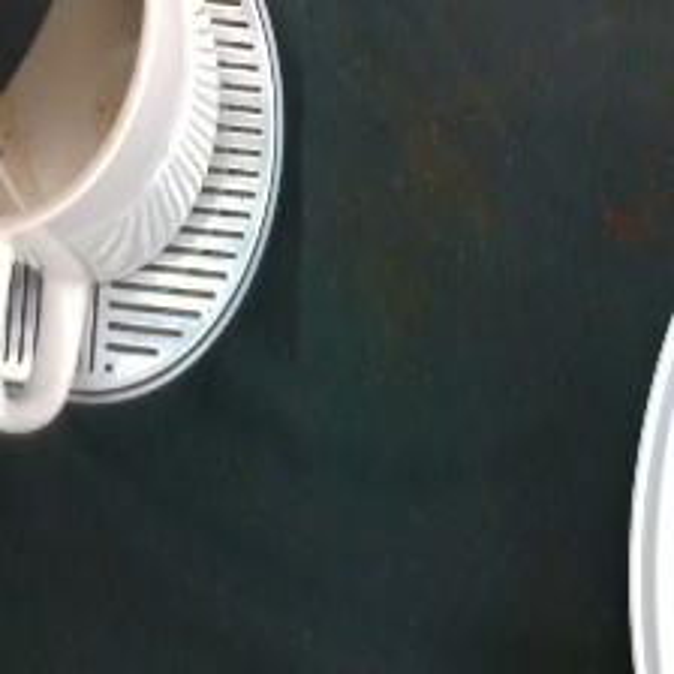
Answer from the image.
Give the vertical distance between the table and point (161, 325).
Point (161, 325) is 2.1 centimeters above the table.
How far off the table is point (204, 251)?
Relative to the table, the height of point (204, 251) is 2.1 centimeters.
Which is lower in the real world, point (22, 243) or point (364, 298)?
Of point (22, 243) and point (364, 298), point (364, 298) is lower.
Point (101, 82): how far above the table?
Relative to the table, the height of point (101, 82) is 2.4 centimeters.
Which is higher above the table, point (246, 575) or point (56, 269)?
The one that's higher is point (56, 269).
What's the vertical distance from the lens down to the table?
The camera is 31.9 centimeters above the table.
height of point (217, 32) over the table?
Relative to the table, the height of point (217, 32) is 2.4 centimeters.
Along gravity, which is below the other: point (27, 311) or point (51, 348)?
Of point (27, 311) and point (51, 348), point (27, 311) is lower.
